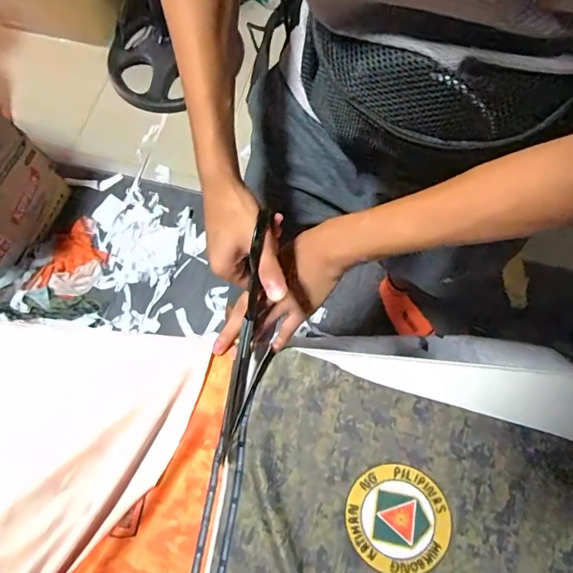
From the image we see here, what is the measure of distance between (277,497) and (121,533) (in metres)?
0.15

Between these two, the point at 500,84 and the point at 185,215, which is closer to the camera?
the point at 500,84

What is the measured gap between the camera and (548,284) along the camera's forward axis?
1.34 metres

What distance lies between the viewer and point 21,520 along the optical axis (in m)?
0.43

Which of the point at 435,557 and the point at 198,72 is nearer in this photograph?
the point at 198,72

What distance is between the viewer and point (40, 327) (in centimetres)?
123.8

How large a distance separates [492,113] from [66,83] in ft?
5.69

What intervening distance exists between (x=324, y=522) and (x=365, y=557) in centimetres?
4.7

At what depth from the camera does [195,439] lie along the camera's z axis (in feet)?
1.44

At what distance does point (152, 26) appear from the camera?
1.55 metres

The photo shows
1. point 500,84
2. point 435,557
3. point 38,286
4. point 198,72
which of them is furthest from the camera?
point 38,286

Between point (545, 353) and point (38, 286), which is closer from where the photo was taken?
point (545, 353)

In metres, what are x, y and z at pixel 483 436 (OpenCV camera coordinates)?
(0.190, 0.145, 0.427)

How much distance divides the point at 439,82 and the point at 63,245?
1.32 metres

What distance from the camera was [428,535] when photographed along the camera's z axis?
406 millimetres

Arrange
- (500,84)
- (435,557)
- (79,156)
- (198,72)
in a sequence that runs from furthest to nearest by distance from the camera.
(79,156), (435,557), (198,72), (500,84)

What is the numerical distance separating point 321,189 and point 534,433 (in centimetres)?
32.2

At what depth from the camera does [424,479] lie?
1.383ft

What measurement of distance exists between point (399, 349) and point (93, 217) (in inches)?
39.82

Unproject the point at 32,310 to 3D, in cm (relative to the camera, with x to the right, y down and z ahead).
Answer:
(-71.8, 6.6, 124.7)

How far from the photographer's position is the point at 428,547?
1.322 feet

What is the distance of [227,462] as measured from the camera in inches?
17.08

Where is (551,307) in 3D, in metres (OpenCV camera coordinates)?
(0.774, 0.062, 1.290)
